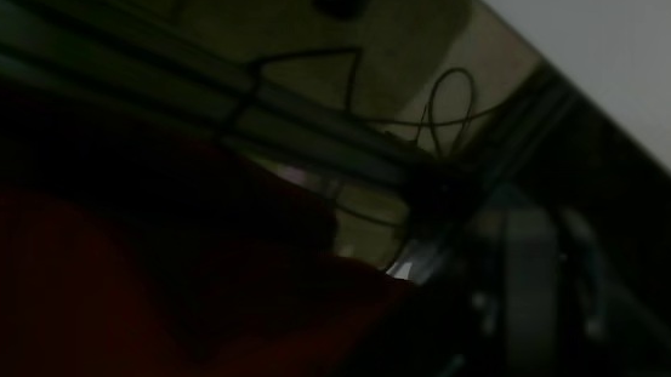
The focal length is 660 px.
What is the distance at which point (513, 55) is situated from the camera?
1.078m

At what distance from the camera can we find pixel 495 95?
42.67 inches

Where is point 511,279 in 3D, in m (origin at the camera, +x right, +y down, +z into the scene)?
(0.026, 0.013, 0.097)

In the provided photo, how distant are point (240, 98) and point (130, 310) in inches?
7.64

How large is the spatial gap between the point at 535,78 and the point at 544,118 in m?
0.071

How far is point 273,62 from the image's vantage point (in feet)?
4.511

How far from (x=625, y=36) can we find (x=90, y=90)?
0.387 meters

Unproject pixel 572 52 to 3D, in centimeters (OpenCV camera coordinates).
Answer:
(7.1, -4.2, 19.6)

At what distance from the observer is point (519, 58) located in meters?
1.069

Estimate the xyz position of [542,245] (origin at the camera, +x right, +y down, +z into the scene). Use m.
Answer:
(0.032, 0.009, 0.101)

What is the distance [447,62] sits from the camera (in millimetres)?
1152

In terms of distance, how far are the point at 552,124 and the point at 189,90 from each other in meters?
0.623

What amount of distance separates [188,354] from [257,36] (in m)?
0.985

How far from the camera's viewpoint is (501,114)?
1.058 meters

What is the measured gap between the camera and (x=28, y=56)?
1.496 ft

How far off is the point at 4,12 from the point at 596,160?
747 mm

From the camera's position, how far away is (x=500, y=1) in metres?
0.213

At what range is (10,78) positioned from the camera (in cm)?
45.8
